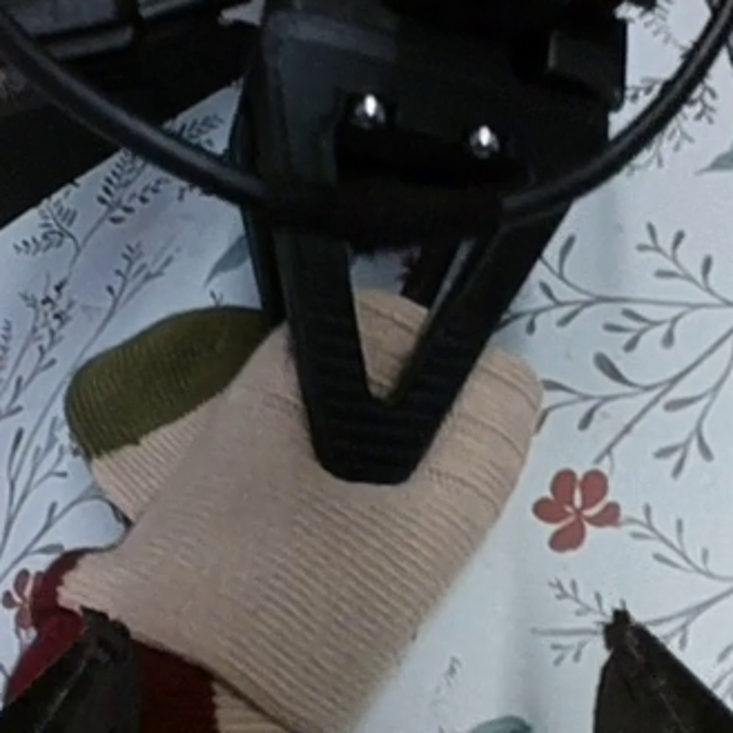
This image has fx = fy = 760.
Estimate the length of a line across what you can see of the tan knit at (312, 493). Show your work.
Actual size ≈ 5.3 cm
Opposite edges: (204, 419), (448, 587)
Size in pixels = sqrt((448 - 204)^2 + (587 - 419)^2) = 296 px
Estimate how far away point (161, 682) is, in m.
0.099
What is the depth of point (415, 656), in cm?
13.7
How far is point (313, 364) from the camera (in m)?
0.128
